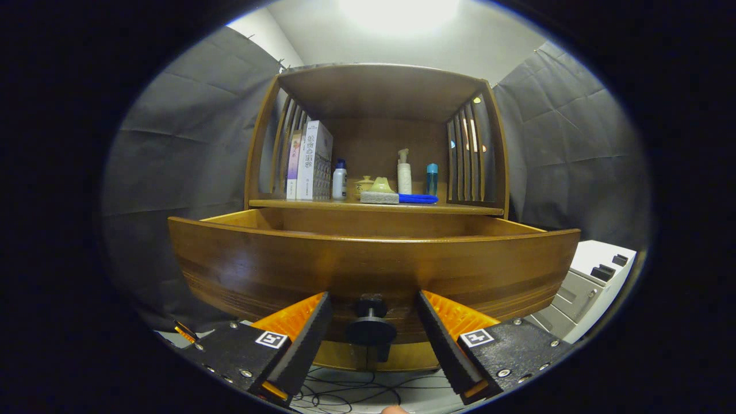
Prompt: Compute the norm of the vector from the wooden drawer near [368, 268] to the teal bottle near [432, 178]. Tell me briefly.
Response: Approximately 50.3 centimetres.

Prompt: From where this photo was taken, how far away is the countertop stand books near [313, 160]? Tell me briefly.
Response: 44.8 centimetres from the camera.

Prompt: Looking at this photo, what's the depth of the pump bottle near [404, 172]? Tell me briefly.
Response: Estimated at 57.5 centimetres.

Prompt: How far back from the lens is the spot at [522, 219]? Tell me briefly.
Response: That's 84.6 centimetres.

